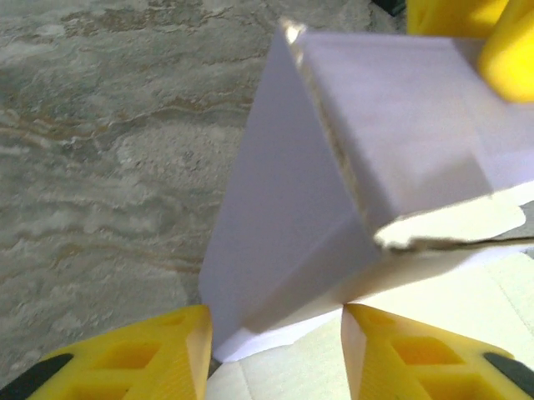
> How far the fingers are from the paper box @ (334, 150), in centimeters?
around 6.1 cm
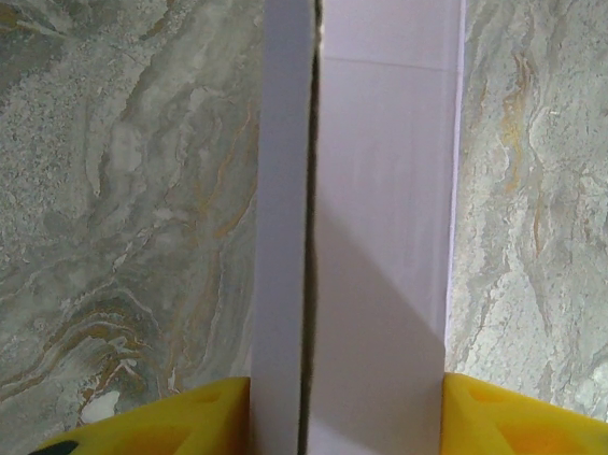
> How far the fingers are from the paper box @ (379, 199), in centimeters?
around 4.6 cm
